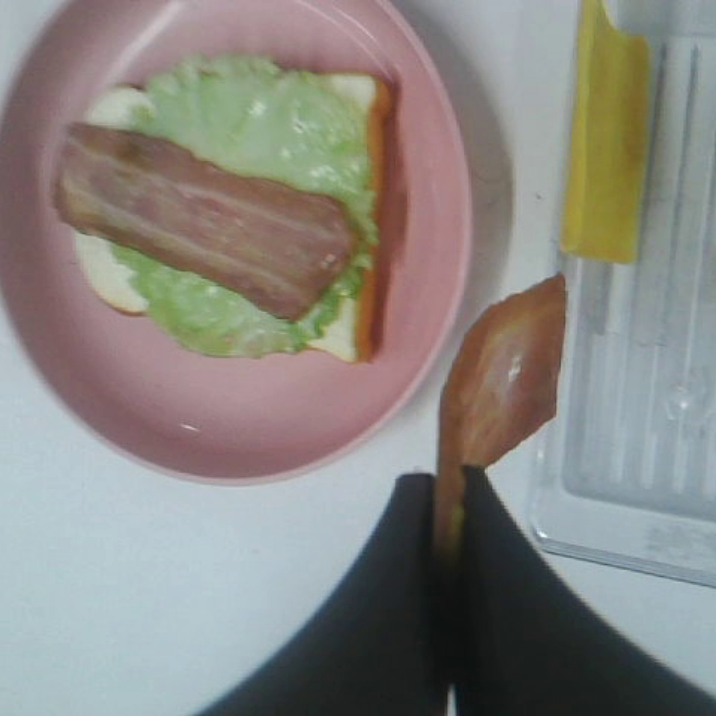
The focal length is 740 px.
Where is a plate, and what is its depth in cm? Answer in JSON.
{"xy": [194, 416], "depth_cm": 31.5}
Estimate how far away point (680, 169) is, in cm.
27.1
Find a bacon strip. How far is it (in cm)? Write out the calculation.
Position in the image: (273, 242)
Edge pixels: (183, 269), (218, 167)
Size in the image = √((218 − 183)² + (269 − 167)²) = 108 px
Real size ≈ 4.1 cm
Distance from the camera = focal length × real size / size in the image = 740 × 4.1 / 108 = 28.1 cm
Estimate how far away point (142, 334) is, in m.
0.322
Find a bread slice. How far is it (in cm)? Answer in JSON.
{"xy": [346, 339], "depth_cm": 28.2}
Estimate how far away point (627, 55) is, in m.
0.257
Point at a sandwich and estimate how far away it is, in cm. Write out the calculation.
Position in the image: (217, 190)
Edge pixels: (209, 354), (228, 56)
Size in the image = √((228 − 209)² + (354 − 56)²) = 299 px
Real size ≈ 11.4 cm
Distance from the camera = focal length × real size / size in the image = 740 × 11.4 / 299 = 28.2 cm
